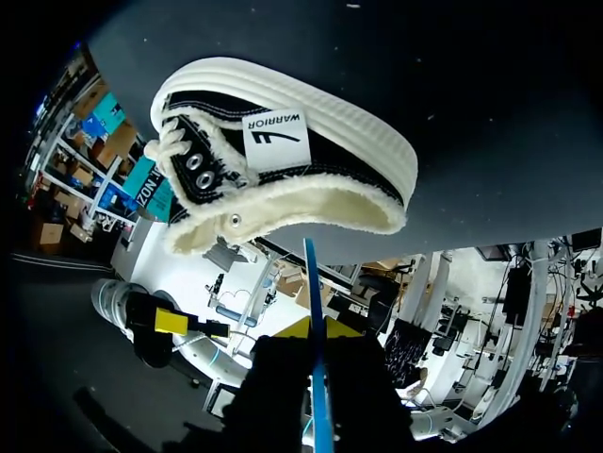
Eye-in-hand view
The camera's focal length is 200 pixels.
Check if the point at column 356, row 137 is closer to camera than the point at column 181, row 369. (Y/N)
Y
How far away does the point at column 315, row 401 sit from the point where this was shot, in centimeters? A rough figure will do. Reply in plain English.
Roughly 7 centimeters.
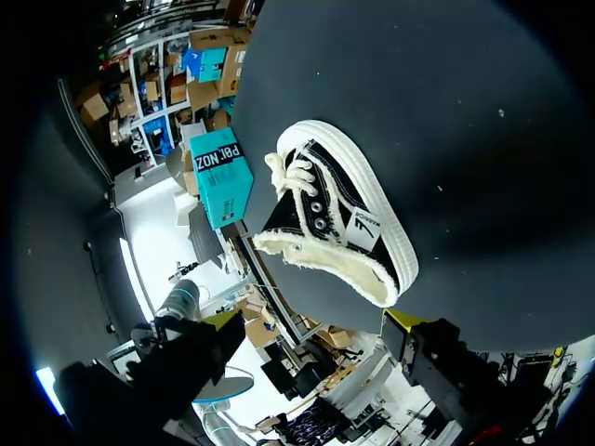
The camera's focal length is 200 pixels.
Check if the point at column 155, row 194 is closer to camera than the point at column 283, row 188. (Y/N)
N
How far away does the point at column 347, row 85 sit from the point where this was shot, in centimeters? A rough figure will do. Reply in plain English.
Roughly 17 centimeters.
